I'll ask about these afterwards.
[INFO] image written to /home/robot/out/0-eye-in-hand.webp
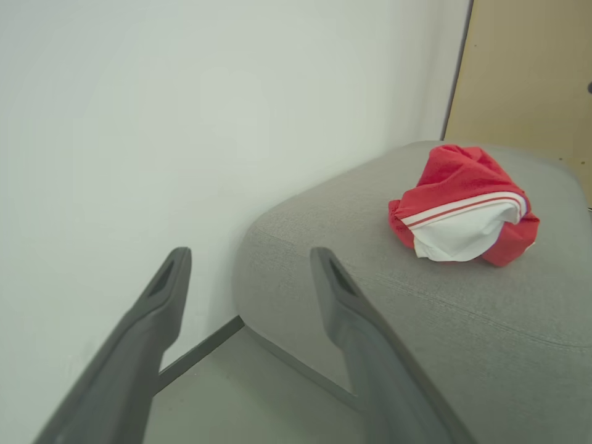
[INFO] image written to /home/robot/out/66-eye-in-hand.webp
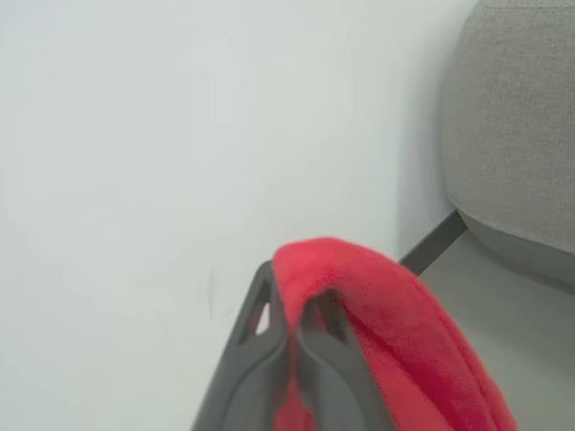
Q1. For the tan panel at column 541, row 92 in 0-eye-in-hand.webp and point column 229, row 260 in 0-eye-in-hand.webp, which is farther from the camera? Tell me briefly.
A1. I think the tan panel at column 541, row 92 in 0-eye-in-hand.webp.

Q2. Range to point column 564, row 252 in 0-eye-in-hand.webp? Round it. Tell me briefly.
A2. Approximately 0.47 m.

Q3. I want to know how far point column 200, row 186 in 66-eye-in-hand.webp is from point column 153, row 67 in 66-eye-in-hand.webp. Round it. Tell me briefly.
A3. It comes to 0.09 m.

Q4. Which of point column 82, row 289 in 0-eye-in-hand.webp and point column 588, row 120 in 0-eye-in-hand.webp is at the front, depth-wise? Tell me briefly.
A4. Point column 82, row 289 in 0-eye-in-hand.webp, I think.

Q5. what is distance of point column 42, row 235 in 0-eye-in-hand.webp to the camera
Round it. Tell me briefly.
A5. Depth: 0.33 m.

